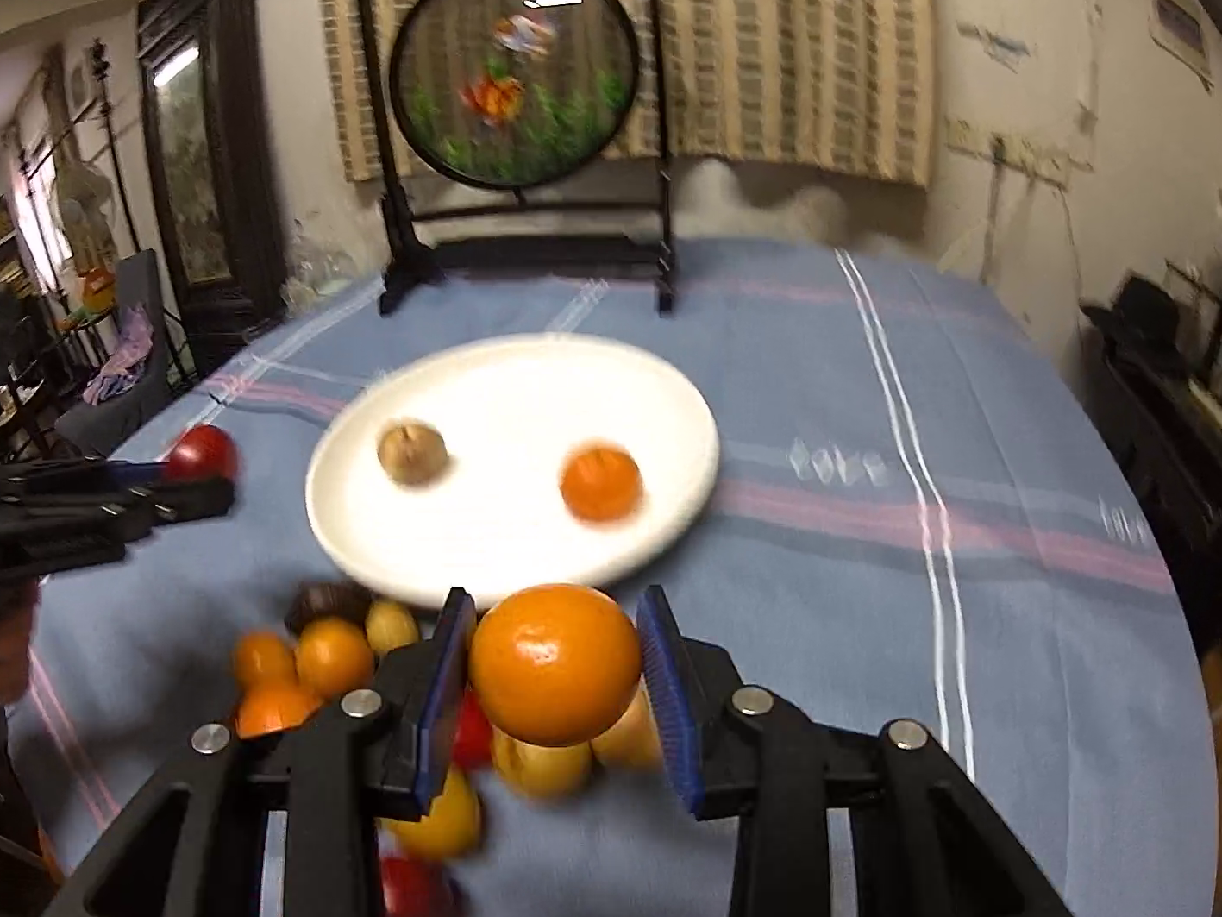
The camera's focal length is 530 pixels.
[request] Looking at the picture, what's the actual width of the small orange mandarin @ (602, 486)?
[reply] 4.3 centimeters
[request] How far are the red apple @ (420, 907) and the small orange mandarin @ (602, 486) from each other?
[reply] 21.5 centimeters
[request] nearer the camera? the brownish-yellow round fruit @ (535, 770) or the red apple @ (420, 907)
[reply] the red apple
